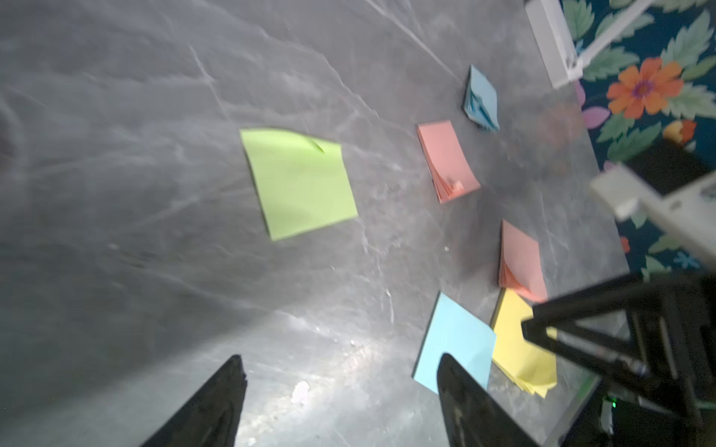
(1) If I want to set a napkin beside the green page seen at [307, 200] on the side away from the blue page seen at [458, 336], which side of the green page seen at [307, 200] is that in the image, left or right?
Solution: left
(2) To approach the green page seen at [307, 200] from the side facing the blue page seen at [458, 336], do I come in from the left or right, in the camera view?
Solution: right
